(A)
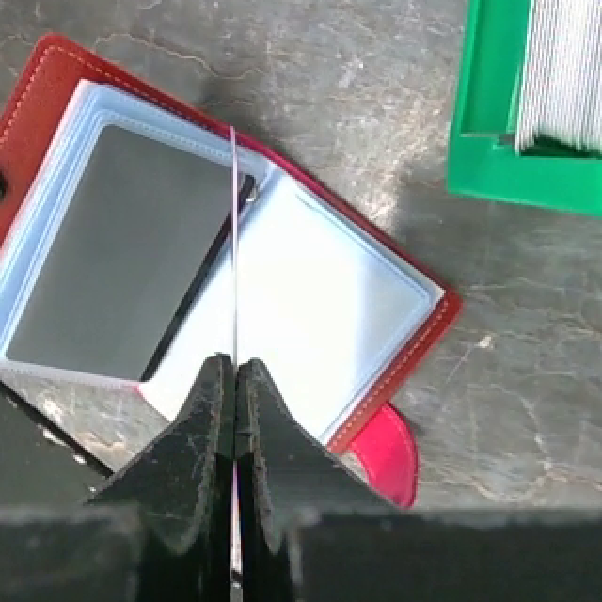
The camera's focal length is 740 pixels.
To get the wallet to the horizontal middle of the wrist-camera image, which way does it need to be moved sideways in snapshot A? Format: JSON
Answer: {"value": "right"}
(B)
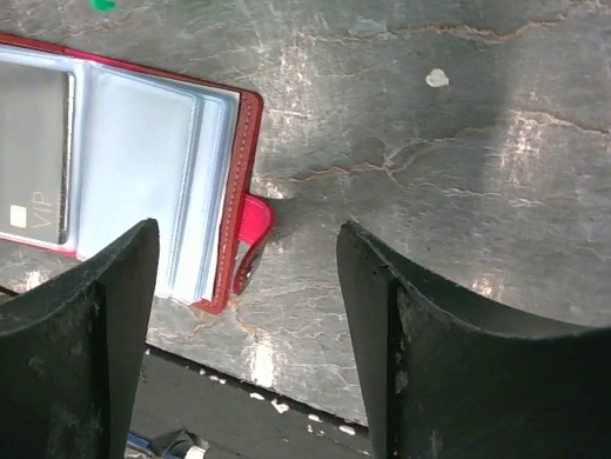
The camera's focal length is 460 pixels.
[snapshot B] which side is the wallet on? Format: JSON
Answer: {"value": "left"}
